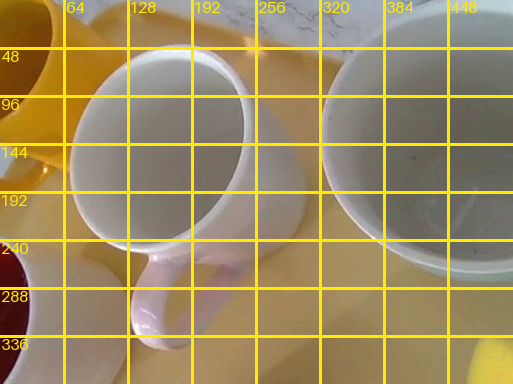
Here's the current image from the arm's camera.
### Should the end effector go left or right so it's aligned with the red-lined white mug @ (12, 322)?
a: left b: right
a

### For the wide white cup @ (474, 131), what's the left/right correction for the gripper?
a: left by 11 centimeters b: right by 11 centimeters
b

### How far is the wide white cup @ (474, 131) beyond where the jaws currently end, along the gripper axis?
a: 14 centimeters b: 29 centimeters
a

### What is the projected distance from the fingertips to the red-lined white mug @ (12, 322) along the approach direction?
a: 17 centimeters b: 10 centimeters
a

